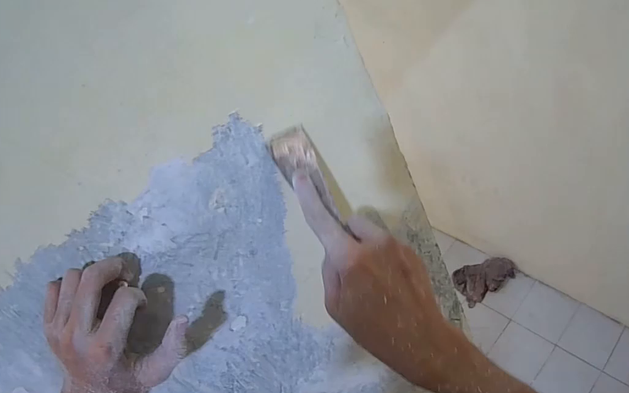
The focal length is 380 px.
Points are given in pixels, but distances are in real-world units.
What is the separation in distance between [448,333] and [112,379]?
0.812 ft

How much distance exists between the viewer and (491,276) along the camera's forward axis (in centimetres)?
216.2

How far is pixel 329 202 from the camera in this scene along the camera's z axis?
307 millimetres

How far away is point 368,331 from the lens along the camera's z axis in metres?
0.25

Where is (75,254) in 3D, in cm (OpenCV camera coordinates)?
(-18.1, 3.6, 23.7)

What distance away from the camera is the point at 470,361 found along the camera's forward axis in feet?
0.78

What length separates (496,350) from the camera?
195.1 cm

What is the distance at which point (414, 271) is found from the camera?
0.26 m

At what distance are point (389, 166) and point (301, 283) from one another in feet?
0.51

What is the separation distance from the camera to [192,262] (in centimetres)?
30.1

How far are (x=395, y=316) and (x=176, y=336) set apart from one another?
15.6 centimetres

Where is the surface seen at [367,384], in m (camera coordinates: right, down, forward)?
(0.077, 0.297, 0.541)

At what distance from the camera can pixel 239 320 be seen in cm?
35.1

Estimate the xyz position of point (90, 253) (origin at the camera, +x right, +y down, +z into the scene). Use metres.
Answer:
(-0.170, 0.037, 0.244)

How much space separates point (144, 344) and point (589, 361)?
2.22 meters

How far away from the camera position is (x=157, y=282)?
28.8 cm
